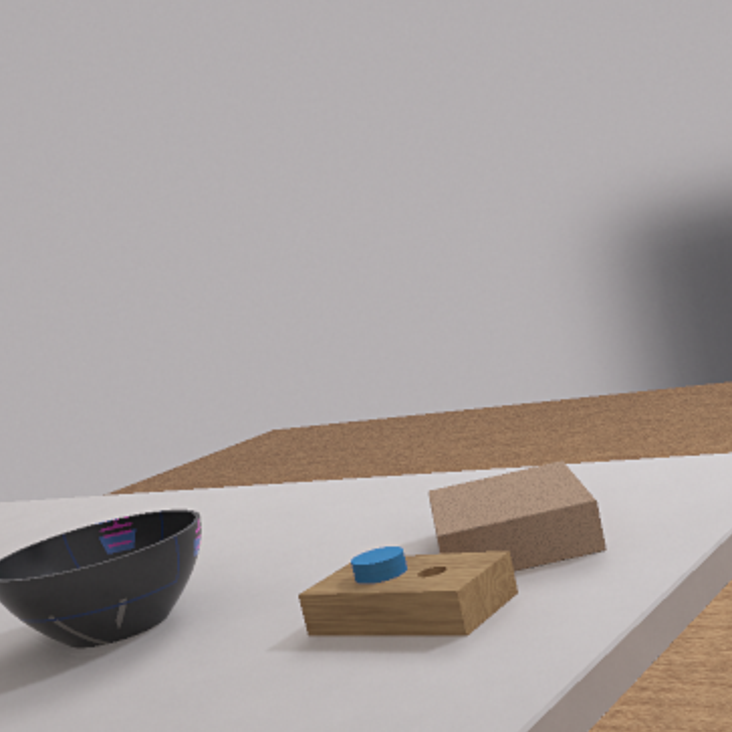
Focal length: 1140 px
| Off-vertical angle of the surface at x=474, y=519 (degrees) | 88 deg |
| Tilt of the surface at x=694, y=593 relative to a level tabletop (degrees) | 90 deg |
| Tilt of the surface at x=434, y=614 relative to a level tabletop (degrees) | 90 deg |
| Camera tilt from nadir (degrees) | 84 deg |
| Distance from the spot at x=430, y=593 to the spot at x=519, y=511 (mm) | 124 millimetres |
